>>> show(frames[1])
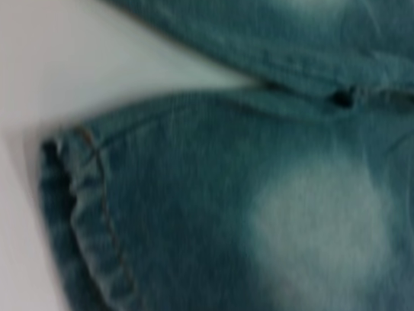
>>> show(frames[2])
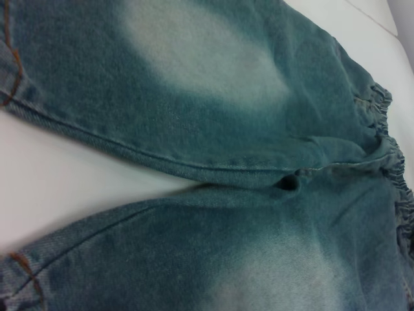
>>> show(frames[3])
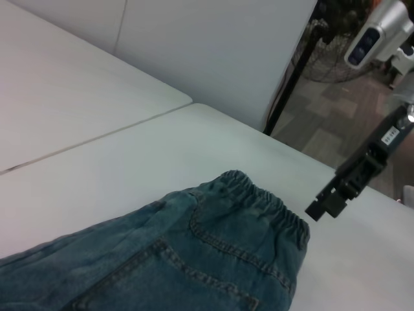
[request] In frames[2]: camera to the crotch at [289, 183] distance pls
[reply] 31.2 centimeters
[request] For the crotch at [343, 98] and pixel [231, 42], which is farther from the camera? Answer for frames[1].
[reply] the crotch at [343, 98]
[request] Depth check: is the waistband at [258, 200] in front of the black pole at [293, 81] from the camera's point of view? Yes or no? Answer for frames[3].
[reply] yes
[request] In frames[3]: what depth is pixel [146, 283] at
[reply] 35.1 centimeters
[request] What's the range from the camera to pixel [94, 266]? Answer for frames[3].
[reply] 34.7 centimeters
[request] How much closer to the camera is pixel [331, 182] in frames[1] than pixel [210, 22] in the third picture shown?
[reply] 51.6 centimeters
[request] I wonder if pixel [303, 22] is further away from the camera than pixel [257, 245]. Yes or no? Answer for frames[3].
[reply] yes
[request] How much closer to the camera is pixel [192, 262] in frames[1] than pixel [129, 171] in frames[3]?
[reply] 30.5 centimeters
